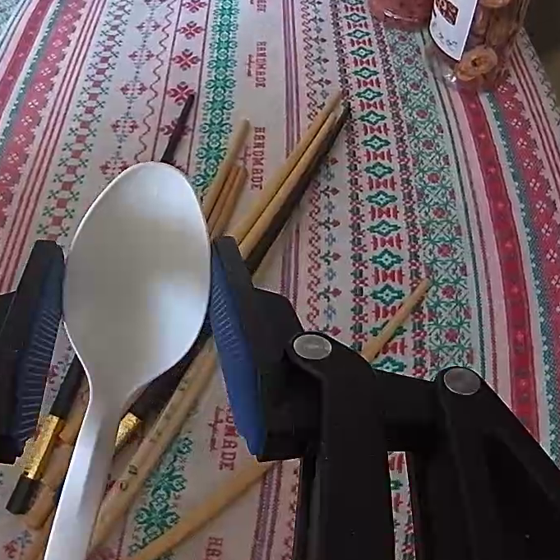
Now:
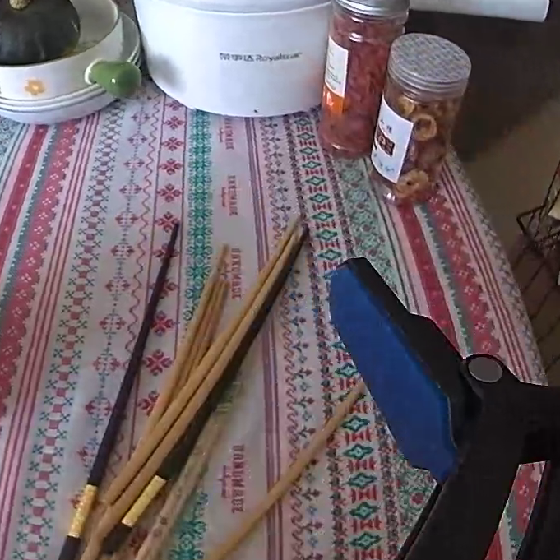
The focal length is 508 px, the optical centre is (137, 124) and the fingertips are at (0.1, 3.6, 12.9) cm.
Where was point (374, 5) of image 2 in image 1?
out of view
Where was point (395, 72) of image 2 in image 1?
out of view
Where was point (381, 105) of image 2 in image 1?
out of view
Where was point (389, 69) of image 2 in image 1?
out of view
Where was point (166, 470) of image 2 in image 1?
[142, 408]
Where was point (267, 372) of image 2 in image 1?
[285, 287]
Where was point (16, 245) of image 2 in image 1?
[6, 120]
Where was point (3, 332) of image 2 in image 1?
out of view
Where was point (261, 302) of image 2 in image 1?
[285, 195]
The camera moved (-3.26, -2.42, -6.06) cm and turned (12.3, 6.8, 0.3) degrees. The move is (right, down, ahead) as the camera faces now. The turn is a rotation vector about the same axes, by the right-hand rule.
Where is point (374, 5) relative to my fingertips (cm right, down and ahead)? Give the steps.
Same point in image 1: out of view, so can't triangulate
Estimated depth ≈ 31.2 cm
Right of the camera ≈ 16.1 cm
Down from the camera ≈ -8.1 cm
Offset = (right, down, depth) - fingertips = (16.1, -8.1, 31.2) - (0.1, 3.6, 12.9) = (16.0, -11.7, 18.3) cm
Between the fingers? no
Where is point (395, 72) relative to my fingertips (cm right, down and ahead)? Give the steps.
Same point in image 1: out of view, so can't triangulate
Estimated depth ≈ 29.8 cm
Right of the camera ≈ 16.7 cm
Down from the camera ≈ -3.4 cm
Offset = (right, down, depth) - fingertips = (16.7, -3.4, 29.8) - (0.1, 3.6, 12.9) = (16.6, -7.0, 16.9) cm
Between the fingers? no
